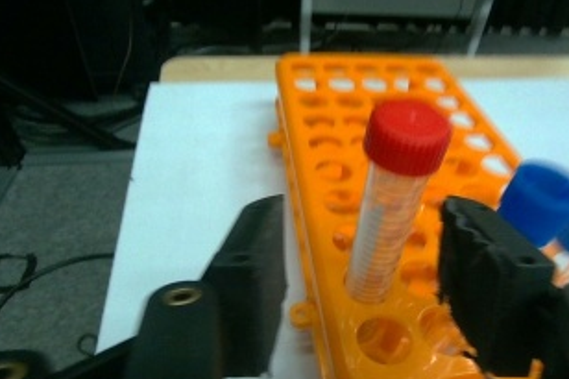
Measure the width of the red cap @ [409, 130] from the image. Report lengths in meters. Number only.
0.019
